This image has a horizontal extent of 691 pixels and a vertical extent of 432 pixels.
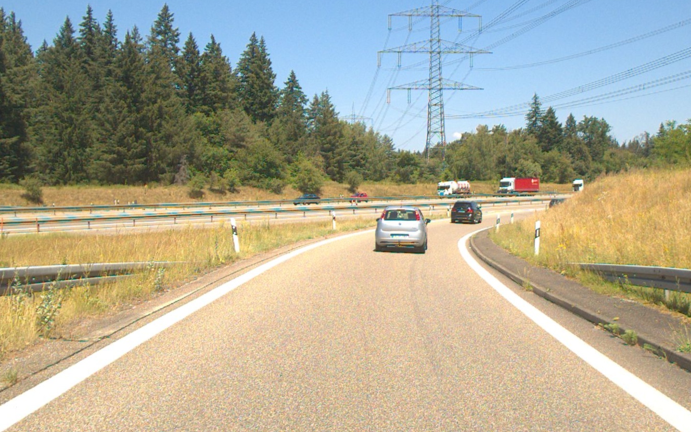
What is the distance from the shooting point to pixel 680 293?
42.0ft

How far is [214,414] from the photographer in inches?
248

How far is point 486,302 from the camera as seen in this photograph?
1391 cm

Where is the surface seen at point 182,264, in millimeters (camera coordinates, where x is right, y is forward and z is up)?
(-3299, 17208, -927)

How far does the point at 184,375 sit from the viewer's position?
7.71 m

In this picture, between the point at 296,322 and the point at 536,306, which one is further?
the point at 536,306

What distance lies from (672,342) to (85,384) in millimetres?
6134

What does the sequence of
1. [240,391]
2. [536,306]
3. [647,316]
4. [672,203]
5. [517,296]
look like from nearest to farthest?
[240,391]
[647,316]
[536,306]
[517,296]
[672,203]

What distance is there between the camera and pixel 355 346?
9.42 m

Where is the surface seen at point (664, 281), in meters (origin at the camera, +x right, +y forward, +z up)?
(4.61, 11.99, -0.90)

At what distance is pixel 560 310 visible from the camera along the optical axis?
13035 mm

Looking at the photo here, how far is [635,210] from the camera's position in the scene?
86.8 feet

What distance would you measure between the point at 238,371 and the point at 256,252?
58.1 feet

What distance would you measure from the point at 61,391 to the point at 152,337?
2.73 metres

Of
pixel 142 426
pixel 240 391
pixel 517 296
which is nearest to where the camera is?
pixel 142 426

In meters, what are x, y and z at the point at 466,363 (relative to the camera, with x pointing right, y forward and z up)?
(1.21, 8.39, -1.41)

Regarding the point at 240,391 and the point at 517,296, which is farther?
the point at 517,296

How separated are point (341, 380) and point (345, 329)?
9.91ft

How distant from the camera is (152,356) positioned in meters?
8.51

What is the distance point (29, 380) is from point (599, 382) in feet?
16.5

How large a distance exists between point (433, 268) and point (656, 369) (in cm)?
1273

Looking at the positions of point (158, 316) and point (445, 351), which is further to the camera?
point (158, 316)

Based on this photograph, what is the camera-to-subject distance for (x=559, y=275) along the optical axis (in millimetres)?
17336
